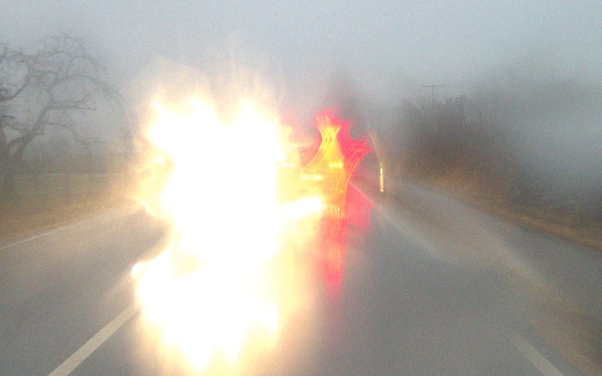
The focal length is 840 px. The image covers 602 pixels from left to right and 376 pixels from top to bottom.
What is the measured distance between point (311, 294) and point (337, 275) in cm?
71

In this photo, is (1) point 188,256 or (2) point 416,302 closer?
(2) point 416,302

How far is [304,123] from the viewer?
18884 mm

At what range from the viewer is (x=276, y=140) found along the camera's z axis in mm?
18800

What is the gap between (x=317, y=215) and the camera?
18.8 m

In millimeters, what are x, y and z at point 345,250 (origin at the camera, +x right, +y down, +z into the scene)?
(1008, 1340, 18784)

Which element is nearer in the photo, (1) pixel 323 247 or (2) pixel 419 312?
(2) pixel 419 312

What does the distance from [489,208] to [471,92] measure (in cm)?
3102

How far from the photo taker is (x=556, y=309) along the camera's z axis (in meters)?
8.76

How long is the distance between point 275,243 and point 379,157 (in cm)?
1298

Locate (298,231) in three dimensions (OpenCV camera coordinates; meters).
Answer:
(-0.05, 0.94, 19.03)

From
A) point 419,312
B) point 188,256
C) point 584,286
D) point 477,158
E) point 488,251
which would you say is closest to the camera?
point 419,312

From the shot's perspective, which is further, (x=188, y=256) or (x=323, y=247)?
(x=323, y=247)

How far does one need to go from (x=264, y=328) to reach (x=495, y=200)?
2196cm

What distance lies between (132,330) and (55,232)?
1034cm

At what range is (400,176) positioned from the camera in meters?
31.2

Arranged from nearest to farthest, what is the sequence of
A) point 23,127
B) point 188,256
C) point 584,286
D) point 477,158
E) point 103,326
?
point 103,326
point 584,286
point 188,256
point 477,158
point 23,127

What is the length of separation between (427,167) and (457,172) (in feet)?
40.5

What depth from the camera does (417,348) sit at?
21.3ft

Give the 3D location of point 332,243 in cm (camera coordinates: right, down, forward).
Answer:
(70, 119, 1882)

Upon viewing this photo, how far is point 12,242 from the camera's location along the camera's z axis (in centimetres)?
1542

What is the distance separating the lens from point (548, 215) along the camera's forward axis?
74.1 ft

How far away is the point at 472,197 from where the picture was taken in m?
29.2
